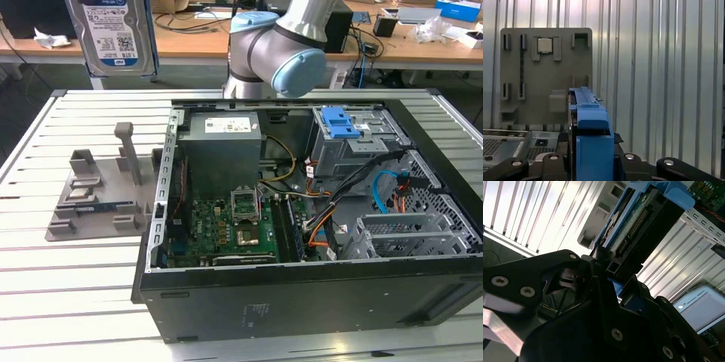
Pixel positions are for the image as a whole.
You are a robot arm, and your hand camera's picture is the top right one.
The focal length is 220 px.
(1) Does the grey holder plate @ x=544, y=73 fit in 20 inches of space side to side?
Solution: Yes.
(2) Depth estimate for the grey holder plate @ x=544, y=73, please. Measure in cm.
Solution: About 48.7 centimetres.
